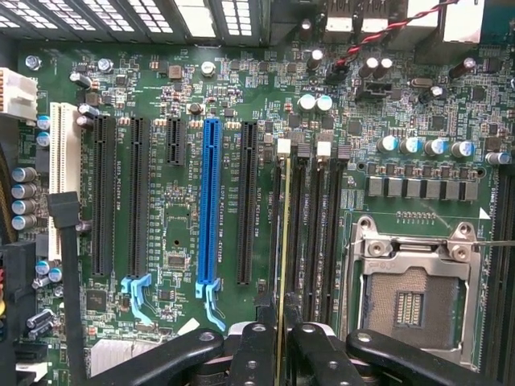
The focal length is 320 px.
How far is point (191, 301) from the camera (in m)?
0.185
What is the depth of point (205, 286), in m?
0.175
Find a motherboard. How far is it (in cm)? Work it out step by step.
Position in the image: (235, 177)
Opposite edges: (20, 214), (495, 211)
Size in the image = √((495 - 20)² + (214 - 211)²) = 475 px
Actual size ≈ 27.0 cm
Depth = focal length · actual size / size in the image = 320 · 27.0 / 475 = 18.2 cm
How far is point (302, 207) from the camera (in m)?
0.178
